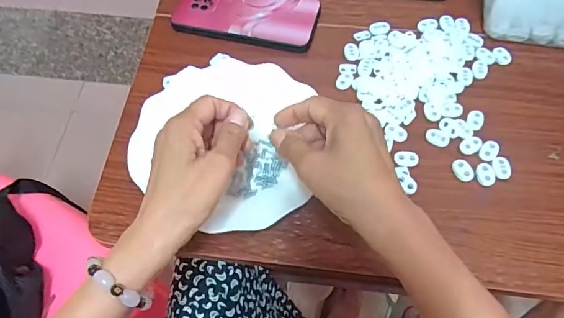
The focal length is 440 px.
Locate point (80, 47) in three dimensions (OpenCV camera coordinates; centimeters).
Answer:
(-56.8, -31.3, 123.3)

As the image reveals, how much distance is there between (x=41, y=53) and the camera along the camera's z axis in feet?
4.065

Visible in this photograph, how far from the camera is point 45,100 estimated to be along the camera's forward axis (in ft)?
3.585

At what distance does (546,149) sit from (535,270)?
126 mm

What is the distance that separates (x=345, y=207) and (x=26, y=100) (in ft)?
3.449

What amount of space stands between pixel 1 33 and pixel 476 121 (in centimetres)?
136.0

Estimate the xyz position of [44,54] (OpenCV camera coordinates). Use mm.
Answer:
(-676, -294, 1237)

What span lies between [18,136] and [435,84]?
99.9cm

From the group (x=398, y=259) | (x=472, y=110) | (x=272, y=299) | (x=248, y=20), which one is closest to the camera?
(x=398, y=259)

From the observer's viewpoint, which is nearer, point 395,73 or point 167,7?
point 395,73

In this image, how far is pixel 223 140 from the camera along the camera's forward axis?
32.8 centimetres

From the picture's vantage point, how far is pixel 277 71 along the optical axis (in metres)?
0.458

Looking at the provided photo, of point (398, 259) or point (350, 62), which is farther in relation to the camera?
point (350, 62)

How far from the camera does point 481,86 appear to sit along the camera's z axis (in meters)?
0.474

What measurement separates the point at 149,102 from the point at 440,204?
299mm

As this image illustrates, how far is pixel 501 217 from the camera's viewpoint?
1.341 feet

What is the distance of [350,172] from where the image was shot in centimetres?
30.7

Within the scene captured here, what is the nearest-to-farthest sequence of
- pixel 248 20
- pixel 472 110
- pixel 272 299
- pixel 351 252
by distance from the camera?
pixel 351 252
pixel 472 110
pixel 248 20
pixel 272 299

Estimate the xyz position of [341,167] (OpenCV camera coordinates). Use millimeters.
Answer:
(41, 6, 310)

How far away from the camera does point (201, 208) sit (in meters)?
0.308

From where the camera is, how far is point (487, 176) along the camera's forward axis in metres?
0.420

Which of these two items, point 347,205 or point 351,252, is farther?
point 351,252

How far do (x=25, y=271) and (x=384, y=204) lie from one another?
20.81 inches
